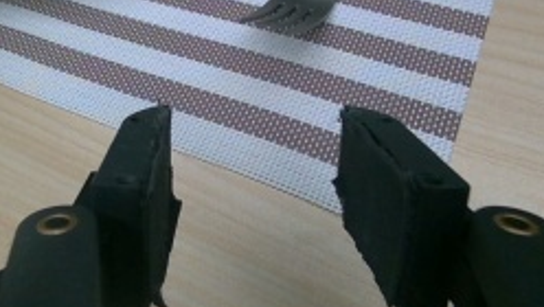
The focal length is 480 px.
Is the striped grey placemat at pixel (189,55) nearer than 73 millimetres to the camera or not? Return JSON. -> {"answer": false}
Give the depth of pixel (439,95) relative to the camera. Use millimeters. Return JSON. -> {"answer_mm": 169}
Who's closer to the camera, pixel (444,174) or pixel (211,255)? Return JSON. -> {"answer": "pixel (444,174)"}
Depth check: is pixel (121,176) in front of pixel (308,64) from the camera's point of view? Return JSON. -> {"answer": true}
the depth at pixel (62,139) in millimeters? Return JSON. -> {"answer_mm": 166}
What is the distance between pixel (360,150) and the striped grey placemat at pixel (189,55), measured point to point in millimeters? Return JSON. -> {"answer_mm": 106}
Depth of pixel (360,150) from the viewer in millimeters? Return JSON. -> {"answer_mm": 95}
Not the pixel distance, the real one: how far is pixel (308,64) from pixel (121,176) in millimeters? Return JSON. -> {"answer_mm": 117}
